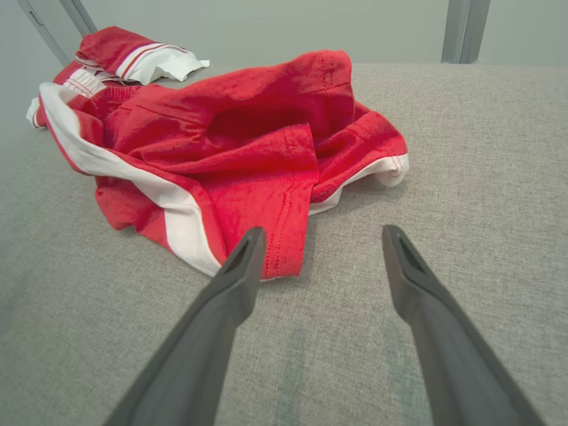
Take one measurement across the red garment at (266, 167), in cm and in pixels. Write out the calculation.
Actual size ≈ 20.9 cm
Edge pixels: (98, 187), (406, 152)
Size in the image = √((406 − 98)² + (187 − 152)²) = 310 px
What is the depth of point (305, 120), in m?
0.18
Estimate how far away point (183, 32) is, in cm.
70.4
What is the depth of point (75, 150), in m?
0.17
